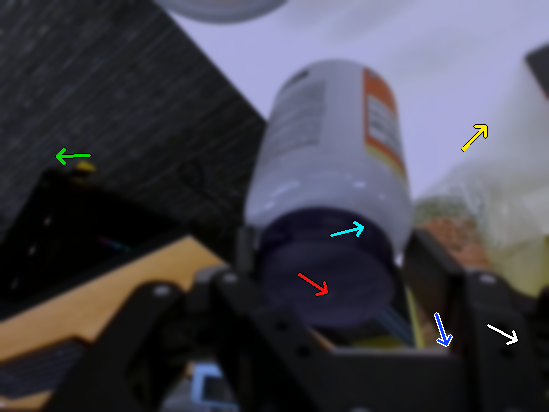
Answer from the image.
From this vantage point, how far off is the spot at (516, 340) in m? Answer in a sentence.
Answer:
It's roughly 0.092 m from the lens.
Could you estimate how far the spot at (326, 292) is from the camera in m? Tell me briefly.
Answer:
Around 0.141 m.
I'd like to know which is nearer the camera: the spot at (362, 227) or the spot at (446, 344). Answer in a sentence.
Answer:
The spot at (362, 227) is nearer.
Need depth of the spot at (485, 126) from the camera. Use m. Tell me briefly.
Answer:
Close to 0.300 m.
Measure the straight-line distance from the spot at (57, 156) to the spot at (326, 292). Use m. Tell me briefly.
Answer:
Approximately 1.501 m.
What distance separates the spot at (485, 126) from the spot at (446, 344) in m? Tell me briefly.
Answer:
Somewhere around 0.152 m.
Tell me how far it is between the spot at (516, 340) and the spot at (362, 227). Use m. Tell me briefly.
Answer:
Roughly 0.054 m in a straight line.
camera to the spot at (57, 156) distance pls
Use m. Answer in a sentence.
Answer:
It's about 1.416 m away.
